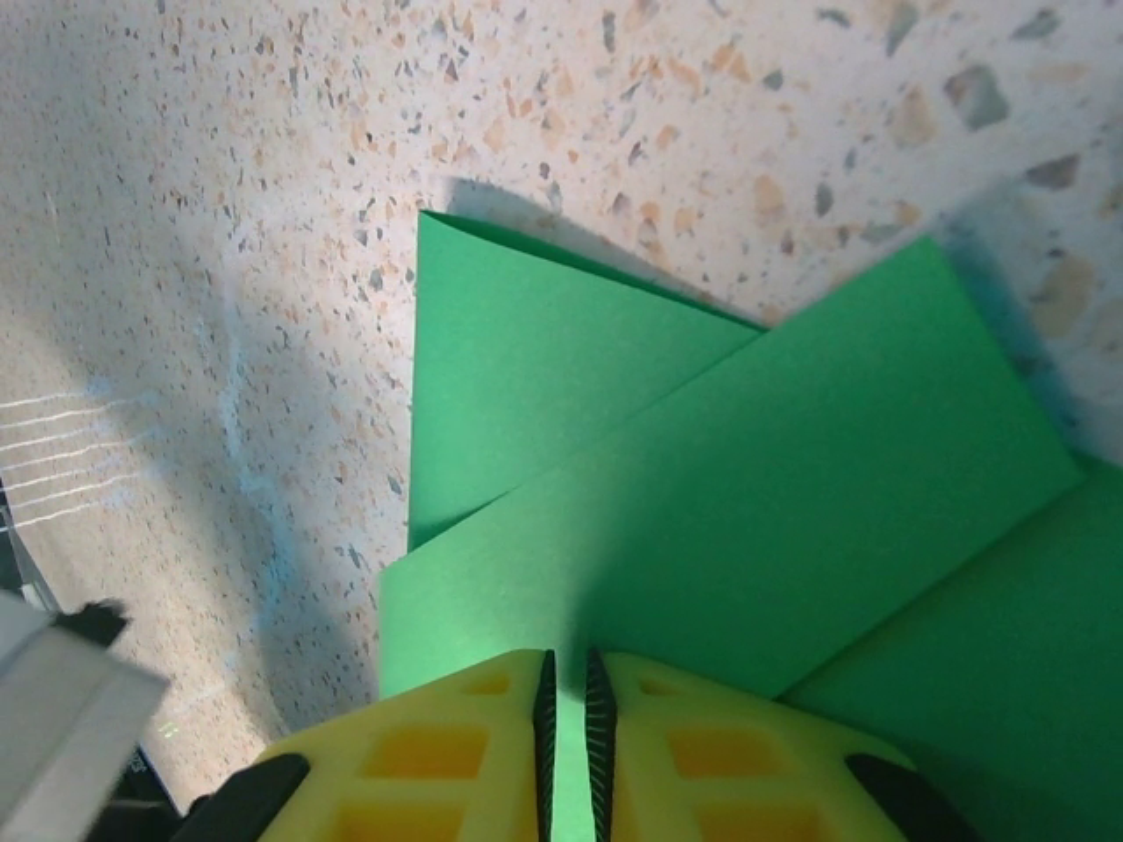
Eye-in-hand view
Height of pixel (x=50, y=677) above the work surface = 0.051 m
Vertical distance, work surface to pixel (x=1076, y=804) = 0.000 m
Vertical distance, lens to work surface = 0.060 m
